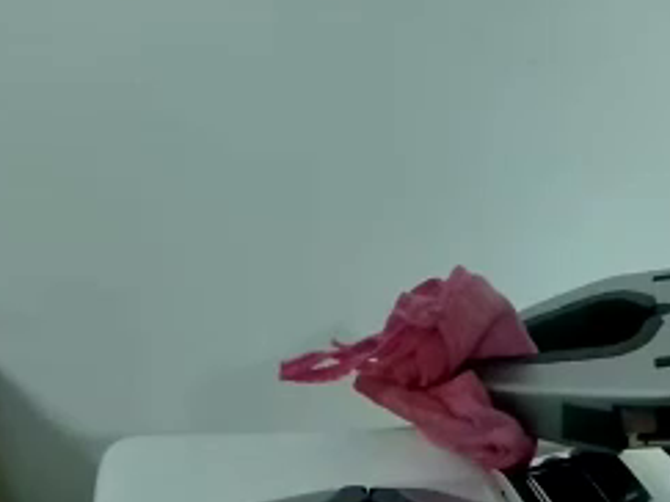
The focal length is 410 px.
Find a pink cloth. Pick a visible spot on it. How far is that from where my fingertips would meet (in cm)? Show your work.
Where the fingertips would meet: pixel (392, 474), depth ~ 11.0 cm
Pink cloth: pixel (428, 354), depth ~ 16.2 cm
Ahead = object depth - fingertip depth = 16.2 - 11.0 = 5.2 cm
Right of the fingertips ~ 1.7 cm
Down from the fingertips ~ -2.5 cm
Total distance = sqrt(ahead**2 + right**2 + down**2) = sqrt(5.2**2 + 1.7**2 + (-2.5)**2) = 6.0 cm
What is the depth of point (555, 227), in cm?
29.2
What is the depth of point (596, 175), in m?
0.281
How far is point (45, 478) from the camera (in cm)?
25.0
